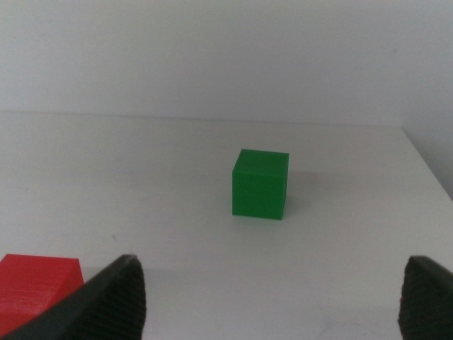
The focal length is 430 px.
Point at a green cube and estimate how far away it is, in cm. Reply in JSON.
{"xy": [261, 184], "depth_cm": 41.2}
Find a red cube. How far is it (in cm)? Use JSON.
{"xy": [22, 295], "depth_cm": 26.7}
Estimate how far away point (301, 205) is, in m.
0.454
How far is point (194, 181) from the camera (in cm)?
48.4
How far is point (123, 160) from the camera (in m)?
0.519
